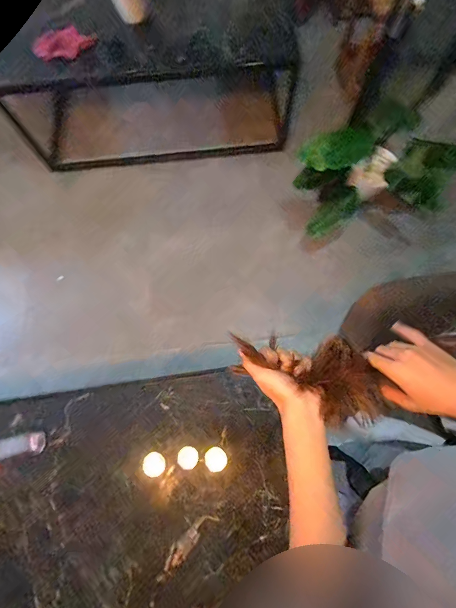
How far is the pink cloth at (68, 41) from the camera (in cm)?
136.0
